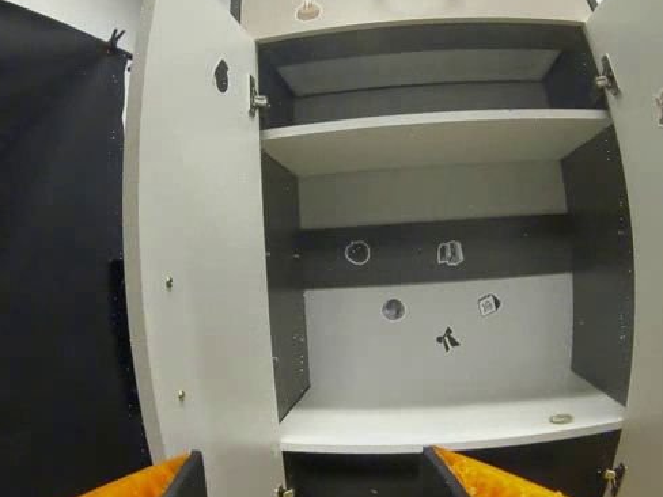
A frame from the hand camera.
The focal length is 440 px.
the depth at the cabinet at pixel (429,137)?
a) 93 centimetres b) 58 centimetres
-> b) 58 centimetres
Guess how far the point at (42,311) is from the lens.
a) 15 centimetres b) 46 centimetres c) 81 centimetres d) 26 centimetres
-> c) 81 centimetres
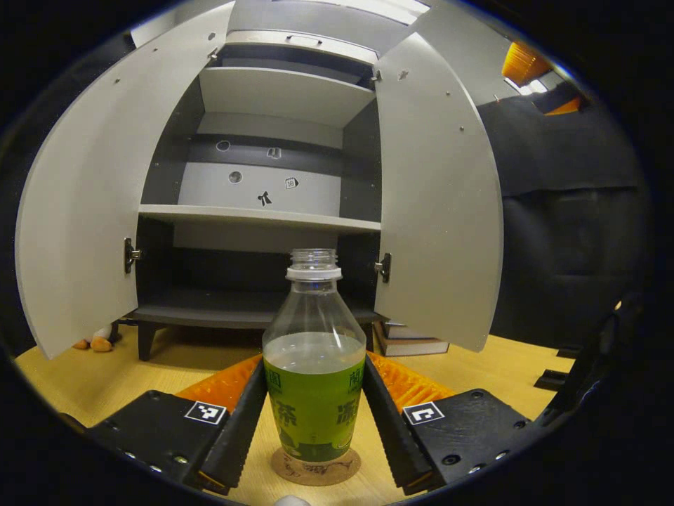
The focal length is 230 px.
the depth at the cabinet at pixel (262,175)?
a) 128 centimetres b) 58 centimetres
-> b) 58 centimetres
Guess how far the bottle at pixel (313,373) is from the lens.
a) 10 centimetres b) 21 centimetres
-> a) 10 centimetres
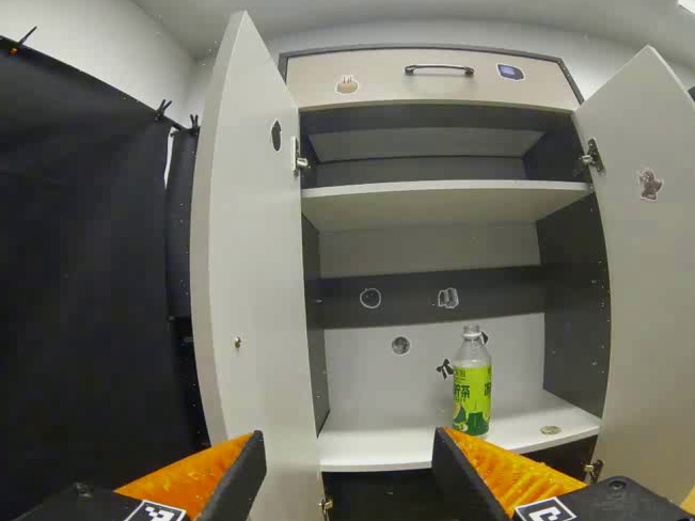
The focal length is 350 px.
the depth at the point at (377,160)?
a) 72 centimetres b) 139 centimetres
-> a) 72 centimetres
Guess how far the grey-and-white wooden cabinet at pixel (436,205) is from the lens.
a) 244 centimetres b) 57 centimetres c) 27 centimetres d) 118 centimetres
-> b) 57 centimetres
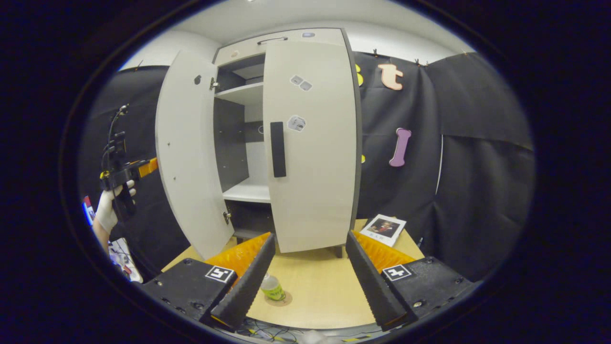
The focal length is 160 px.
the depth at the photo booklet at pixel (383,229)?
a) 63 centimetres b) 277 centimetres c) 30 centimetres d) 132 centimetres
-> a) 63 centimetres
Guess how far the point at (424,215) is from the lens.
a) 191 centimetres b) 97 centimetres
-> b) 97 centimetres
